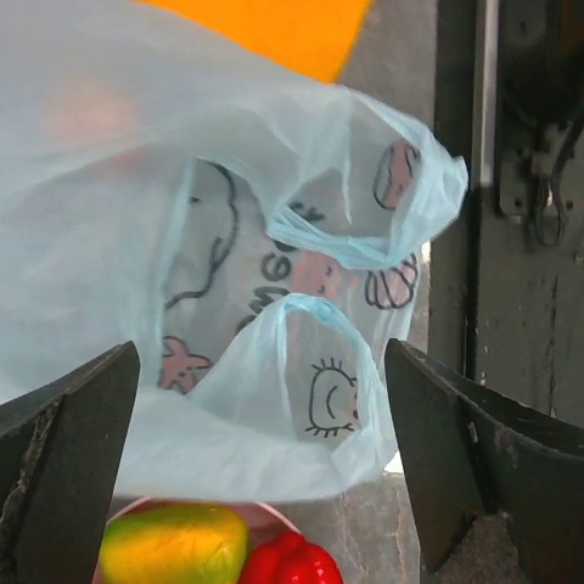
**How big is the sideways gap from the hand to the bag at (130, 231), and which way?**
10.6 centimetres to the left.

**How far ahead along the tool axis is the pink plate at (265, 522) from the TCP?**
About 1.2 centimetres.

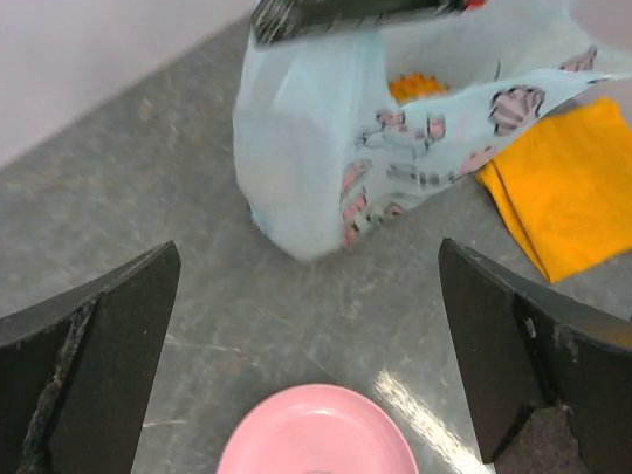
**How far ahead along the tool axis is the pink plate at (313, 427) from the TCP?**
About 3.5 centimetres.

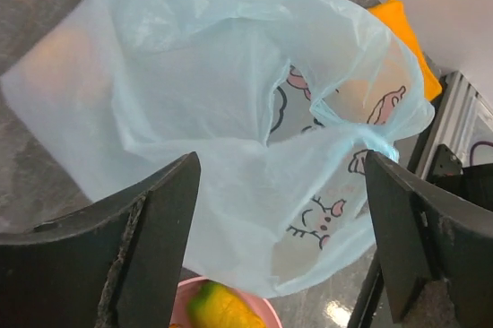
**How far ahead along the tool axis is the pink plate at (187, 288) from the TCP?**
About 1.4 centimetres.

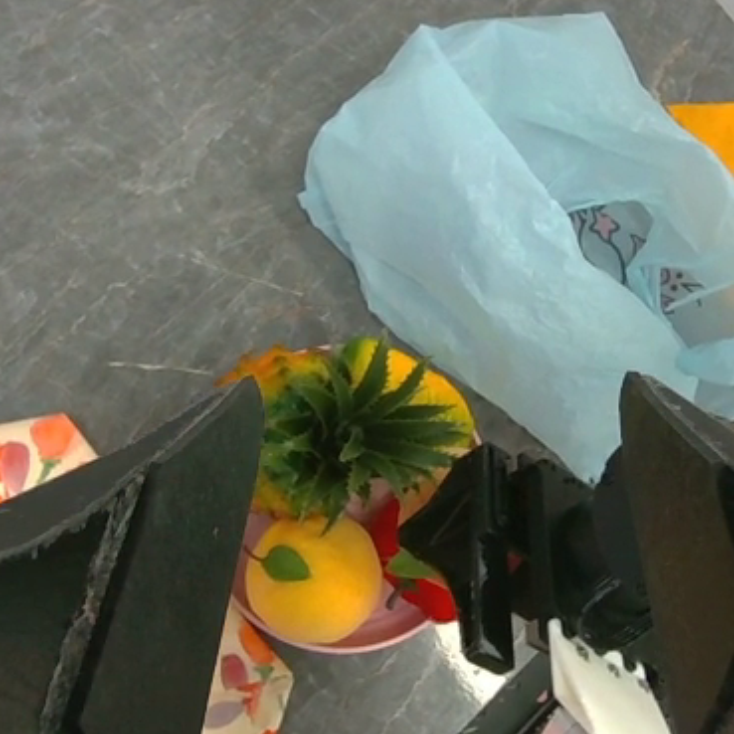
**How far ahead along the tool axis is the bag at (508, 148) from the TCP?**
About 32.2 centimetres.

